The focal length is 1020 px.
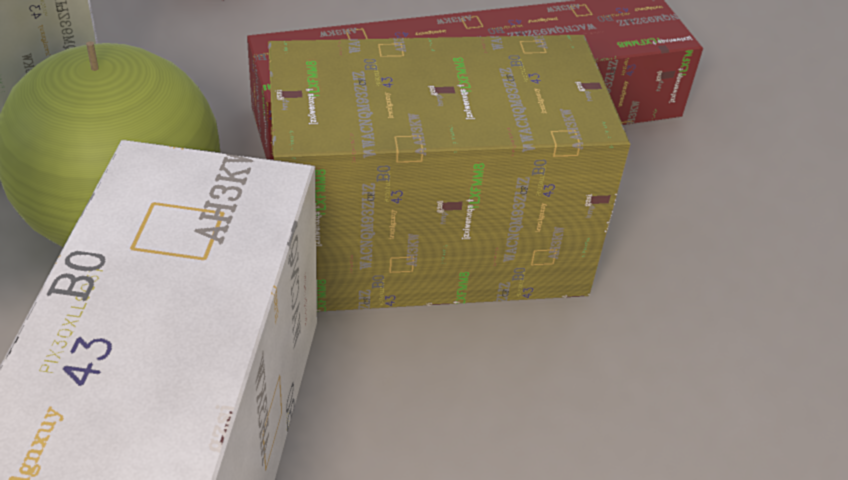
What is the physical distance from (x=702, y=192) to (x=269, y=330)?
8.99 inches

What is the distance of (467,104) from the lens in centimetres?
34.2

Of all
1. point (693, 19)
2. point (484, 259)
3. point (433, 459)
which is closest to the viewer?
point (433, 459)

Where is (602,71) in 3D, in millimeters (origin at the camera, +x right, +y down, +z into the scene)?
(76, -72, 435)

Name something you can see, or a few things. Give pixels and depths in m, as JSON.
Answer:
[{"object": "box", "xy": [450, 165], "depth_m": 0.330}]

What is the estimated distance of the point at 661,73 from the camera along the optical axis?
44.6cm

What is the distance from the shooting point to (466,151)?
32.7 centimetres

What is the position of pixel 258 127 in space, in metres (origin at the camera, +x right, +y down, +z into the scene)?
(-0.071, -0.048, 0.439)

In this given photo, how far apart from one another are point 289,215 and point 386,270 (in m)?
0.07

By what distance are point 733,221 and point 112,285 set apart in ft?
0.85

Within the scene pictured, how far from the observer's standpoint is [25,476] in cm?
23.3

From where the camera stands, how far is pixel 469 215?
1.139ft

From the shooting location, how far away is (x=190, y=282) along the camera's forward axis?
27.7cm

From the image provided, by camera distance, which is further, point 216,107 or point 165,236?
point 216,107

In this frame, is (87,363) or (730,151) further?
(730,151)

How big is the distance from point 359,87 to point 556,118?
0.07 meters

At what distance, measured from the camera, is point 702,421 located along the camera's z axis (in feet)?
1.15

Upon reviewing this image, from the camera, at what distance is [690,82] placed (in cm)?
45.5
